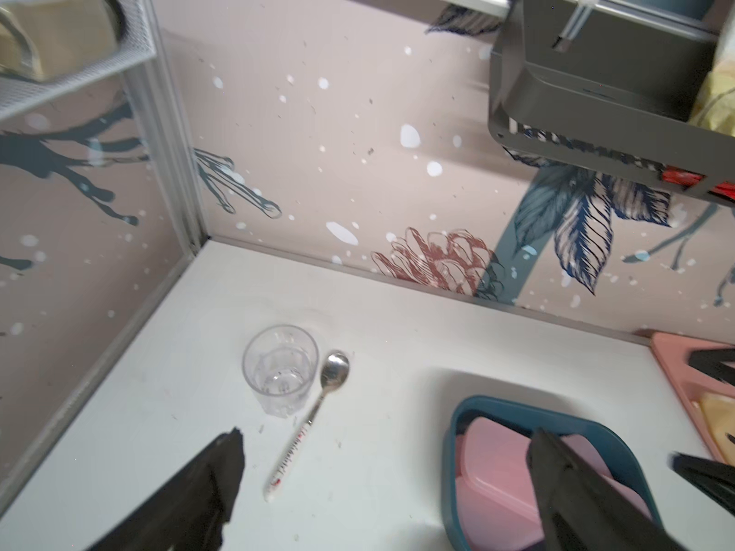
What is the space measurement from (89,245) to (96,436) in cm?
21.5

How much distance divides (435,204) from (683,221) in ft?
1.33

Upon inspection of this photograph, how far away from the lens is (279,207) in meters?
0.56

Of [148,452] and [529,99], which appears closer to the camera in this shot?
[529,99]

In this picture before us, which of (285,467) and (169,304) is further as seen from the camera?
(169,304)

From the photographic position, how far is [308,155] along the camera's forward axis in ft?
1.61

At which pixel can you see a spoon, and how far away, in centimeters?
[313, 414], 41.1 centimeters

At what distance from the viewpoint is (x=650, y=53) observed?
298 millimetres

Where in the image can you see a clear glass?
[281, 369]

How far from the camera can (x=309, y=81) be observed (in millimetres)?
420

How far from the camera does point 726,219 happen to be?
1.503 feet

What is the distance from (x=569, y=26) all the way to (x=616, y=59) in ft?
0.21

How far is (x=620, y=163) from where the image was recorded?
27.9 centimetres

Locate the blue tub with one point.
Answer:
(456, 430)

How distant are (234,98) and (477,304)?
1.695ft

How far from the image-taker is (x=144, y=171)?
0.47 metres

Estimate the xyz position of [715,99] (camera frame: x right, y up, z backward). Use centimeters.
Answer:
(30.9, 14.6, -25.2)

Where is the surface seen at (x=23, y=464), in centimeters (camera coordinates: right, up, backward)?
(-39.0, -20.2, -38.2)

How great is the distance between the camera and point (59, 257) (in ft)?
1.24

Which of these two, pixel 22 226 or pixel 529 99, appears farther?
pixel 22 226
